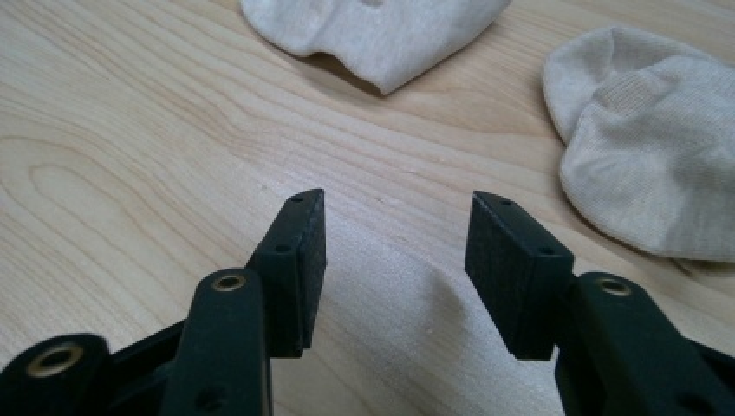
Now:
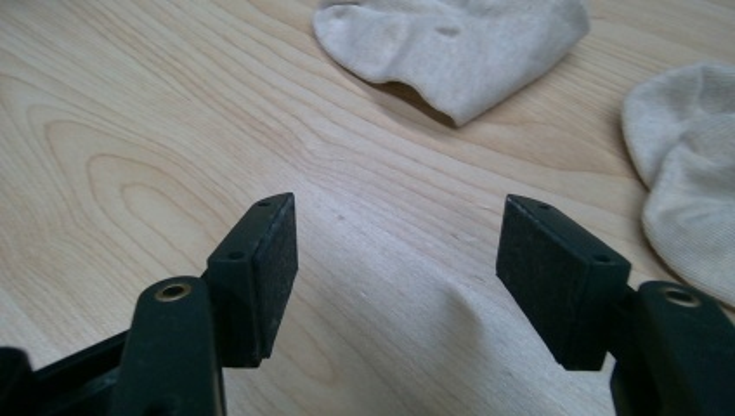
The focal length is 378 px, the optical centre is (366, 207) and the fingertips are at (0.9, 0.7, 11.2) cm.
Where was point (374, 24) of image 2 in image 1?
out of view
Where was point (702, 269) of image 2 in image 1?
[612, 216]
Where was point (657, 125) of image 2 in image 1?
[576, 87]
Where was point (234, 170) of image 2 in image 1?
[154, 147]
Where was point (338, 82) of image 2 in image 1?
[265, 57]
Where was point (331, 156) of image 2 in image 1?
[256, 129]
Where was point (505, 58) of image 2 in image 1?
[427, 26]
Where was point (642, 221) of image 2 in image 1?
[559, 175]
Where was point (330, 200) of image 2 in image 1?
[253, 171]
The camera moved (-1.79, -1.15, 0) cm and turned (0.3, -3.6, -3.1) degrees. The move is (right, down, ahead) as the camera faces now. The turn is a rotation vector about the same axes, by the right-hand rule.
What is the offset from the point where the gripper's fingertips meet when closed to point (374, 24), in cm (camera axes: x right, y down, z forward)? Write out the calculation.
In image 1: out of view, so can't triangulate
Depth by eye ≈ 18.7 cm
Right of the camera = (x - centre x) * depth / focal length = (374 - 366) * 18.7 / 378 = 0.4 cm
Down from the camera = (y - centre y) * depth / focal length = (24 - 207) * 18.7 / 378 = -9.1 cm
Offset = (right, down, depth) - fingertips = (0.4, -9.1, 18.7) - (0.9, 0.7, 11.2) = (-0.5, -9.8, 7.5) cm
Between the fingers? no
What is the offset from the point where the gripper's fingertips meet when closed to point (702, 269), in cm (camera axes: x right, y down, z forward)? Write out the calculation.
In image 1: (612, 216)
Lens distortion: small
With the camera's turn undone = (612, 216) rotated by (-0.3, 3.6, 3.1) degrees = (646, 233)
Parallax in x = 646 - 702 = -56 px
Pixels from centre = 646 - 366 = 280 px
Depth = (focal length * move right - pixels from centre * move ahead) / parallax = (378 * (-1.79) - 280 * 0) / (-56) = (-676.62 - 0) / (-56) = -676.62 / (-56) = 12.1 cm
Right of the camera = (x - centre x) * depth / focal length = (702 - 366) * 12.1 / 378 = 10.8 cm
Down from the camera = (y - centre y) * depth / focal length = (269 - 207) * 12.1 / 378 = 2.0 cm
Offset = (right, down, depth) - fingertips = (10.8, 2.0, 12.1) - (0.9, 0.7, 11.2) = (9.9, 1.3, 0.9) cm
Between the fingers? no
